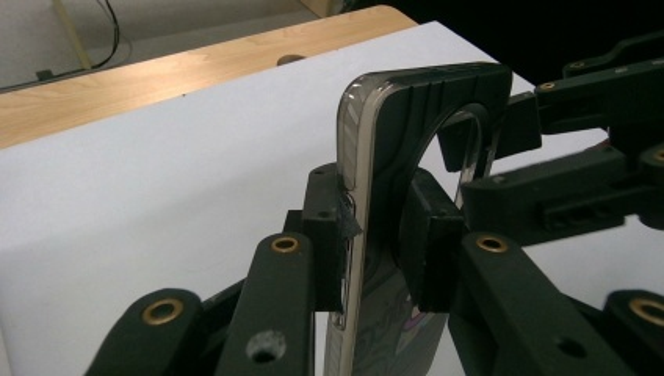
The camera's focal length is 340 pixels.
The depth at the surface at [205, 30] is 163.4 cm.
The depth at the surface at [414, 176] is 9.0 cm.
The depth at the surface at [412, 116] is 8.2 cm.
The depth at the surface at [129, 279] is 22.6 cm.
The depth at the surface at [368, 196] is 8.4 cm.
The depth at the surface at [205, 130] is 31.8 cm.
Straight-line distance, the surface at [129, 279] to the surface at [205, 30]: 169.5 cm.
